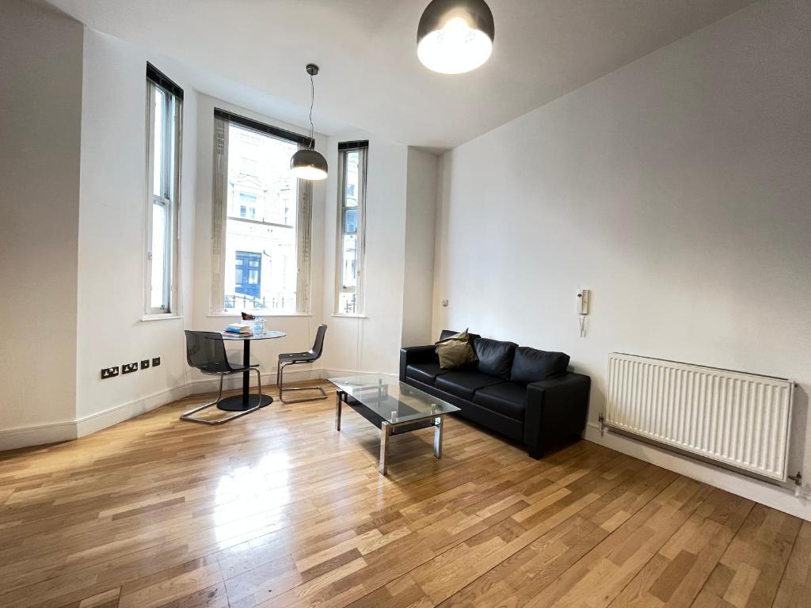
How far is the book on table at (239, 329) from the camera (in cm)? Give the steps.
Endpoints: (224, 329), (251, 329)
Real size ≈ 31.2 cm
Size in pixels = 251 - 224 = 27 px
Focal length ≈ 330 px
Distance = focal length × real size / size in pixels = 330 × 31.2 / 27 = 381.3 cm
